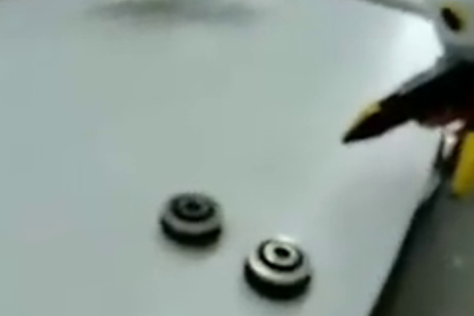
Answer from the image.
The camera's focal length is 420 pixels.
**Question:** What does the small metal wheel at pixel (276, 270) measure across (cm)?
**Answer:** Approximately 4.0 cm

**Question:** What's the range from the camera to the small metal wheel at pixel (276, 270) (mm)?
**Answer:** Approximately 250 mm

